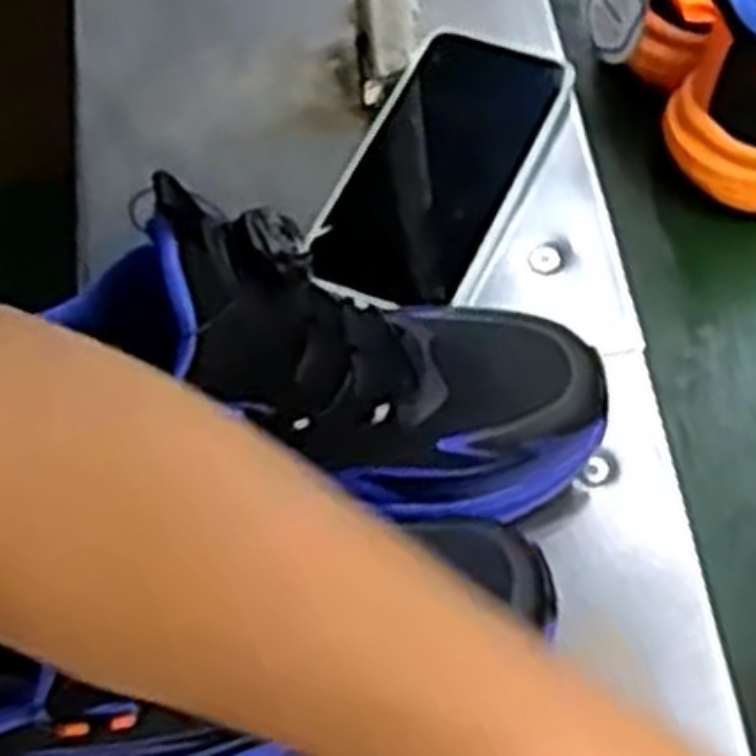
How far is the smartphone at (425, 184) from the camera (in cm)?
62.3
